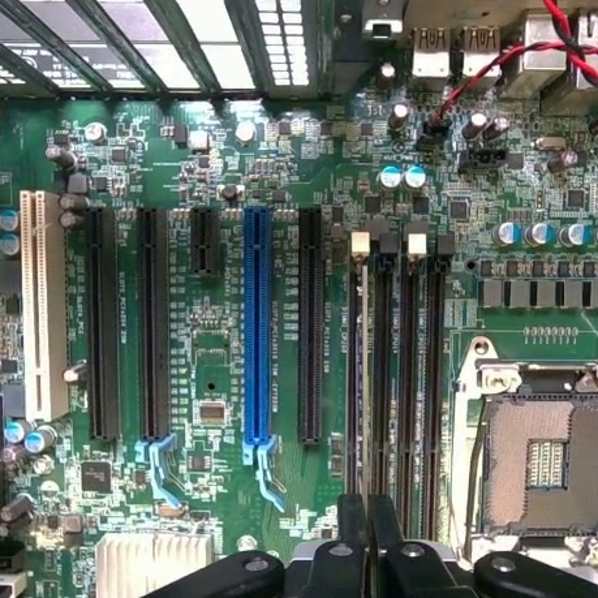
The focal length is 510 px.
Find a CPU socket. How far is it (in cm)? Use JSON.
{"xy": [547, 463], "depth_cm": 20.8}
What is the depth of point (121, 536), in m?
0.209
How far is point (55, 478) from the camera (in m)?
0.210
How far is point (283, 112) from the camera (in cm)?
20.1
